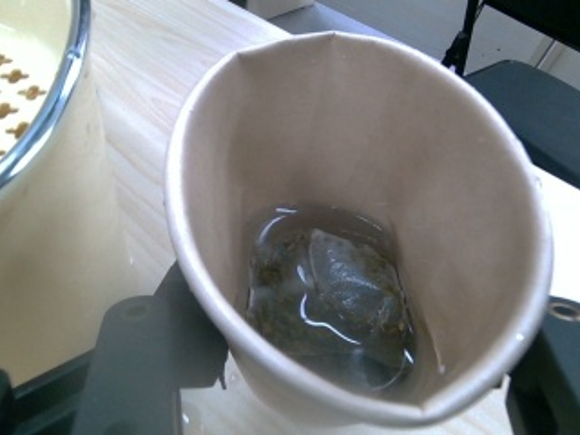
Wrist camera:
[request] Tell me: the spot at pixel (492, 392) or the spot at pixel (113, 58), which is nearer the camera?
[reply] It looks like the spot at pixel (492, 392) is nearer.
